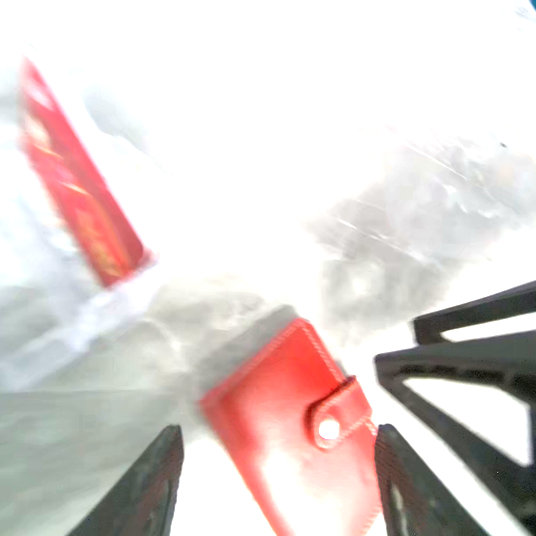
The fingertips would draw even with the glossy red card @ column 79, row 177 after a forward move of 6cm.
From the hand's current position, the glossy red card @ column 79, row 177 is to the left.
